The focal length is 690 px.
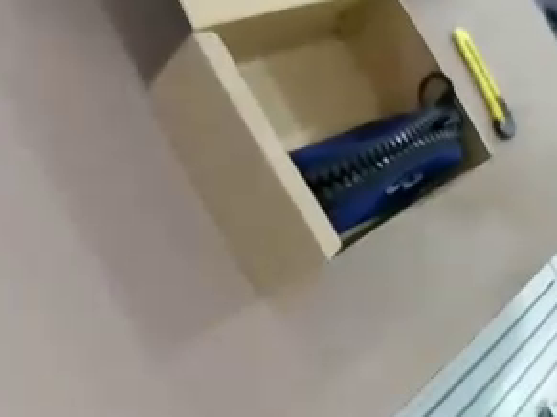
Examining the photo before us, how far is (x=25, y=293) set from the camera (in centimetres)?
41.7

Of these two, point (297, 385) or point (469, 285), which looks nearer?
point (297, 385)

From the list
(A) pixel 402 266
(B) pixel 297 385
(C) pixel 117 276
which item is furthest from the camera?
(A) pixel 402 266

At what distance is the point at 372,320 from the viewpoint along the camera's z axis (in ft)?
1.869

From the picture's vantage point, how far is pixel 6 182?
43.6 cm

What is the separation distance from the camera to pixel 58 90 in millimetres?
482

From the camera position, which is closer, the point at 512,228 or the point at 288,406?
the point at 288,406

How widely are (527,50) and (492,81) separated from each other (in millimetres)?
133

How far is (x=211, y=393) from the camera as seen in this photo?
46.5cm

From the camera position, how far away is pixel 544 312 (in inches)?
36.42

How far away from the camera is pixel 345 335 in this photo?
54.8 centimetres

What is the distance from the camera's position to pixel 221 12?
479mm

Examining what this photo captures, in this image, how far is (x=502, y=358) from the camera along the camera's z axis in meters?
0.843

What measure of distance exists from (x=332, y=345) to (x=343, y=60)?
11.24 inches

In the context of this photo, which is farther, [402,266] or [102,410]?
[402,266]

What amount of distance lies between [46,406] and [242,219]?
0.191 metres

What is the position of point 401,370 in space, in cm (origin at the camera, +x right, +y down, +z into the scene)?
(10.2, 13.6, 56.7)

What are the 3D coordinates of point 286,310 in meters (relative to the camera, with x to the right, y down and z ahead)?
(0.005, 0.078, 0.526)

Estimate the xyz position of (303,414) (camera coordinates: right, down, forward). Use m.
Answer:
(0.017, 0.152, 0.498)

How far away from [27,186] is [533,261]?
53.6cm

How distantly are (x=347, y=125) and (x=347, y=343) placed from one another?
0.677ft

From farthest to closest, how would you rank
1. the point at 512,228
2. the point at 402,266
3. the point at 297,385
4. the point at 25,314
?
the point at 512,228 → the point at 402,266 → the point at 297,385 → the point at 25,314
